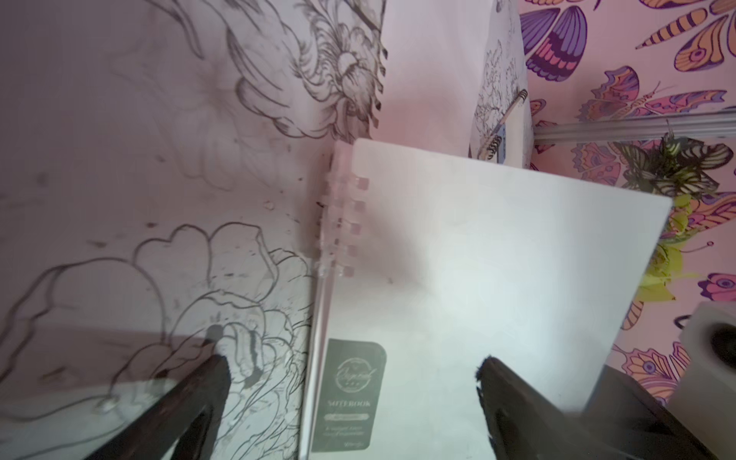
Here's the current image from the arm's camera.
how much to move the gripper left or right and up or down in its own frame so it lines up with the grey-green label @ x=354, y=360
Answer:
It's 0.1 centimetres to the left and 2.5 centimetres down.
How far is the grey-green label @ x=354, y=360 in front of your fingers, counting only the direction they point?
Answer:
Still 2.3 centimetres.
